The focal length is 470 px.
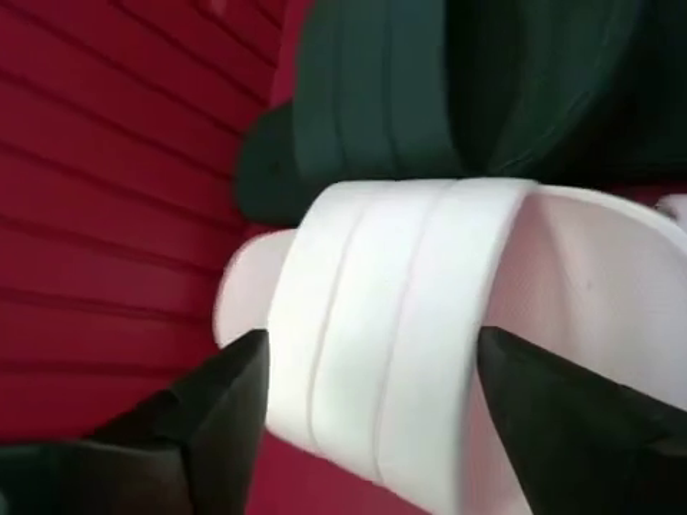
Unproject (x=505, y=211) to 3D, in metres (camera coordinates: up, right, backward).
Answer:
(0.012, 0.042, -0.122)

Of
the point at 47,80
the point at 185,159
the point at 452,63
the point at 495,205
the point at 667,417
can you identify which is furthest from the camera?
the point at 185,159

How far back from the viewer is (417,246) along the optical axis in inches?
5.20

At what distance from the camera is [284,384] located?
0.15 metres

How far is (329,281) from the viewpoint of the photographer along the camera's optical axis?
14.6 cm

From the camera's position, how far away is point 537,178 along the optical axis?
155 mm

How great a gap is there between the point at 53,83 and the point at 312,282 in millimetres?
180

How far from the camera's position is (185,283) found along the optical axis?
28.5 centimetres

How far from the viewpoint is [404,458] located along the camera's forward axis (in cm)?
12.1

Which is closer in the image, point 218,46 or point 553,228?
point 553,228

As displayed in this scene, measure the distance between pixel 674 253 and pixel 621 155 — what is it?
0.188 ft

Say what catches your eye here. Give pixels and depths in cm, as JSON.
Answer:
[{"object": "black slide", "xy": [442, 86], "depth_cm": 15.4}]

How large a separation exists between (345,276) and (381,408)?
0.132 ft

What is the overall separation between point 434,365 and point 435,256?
2.9cm

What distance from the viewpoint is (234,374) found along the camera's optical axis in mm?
79

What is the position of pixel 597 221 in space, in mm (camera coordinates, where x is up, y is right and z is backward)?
(10, 68, -125)

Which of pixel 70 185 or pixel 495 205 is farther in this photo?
pixel 70 185

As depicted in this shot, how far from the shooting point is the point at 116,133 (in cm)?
24.9
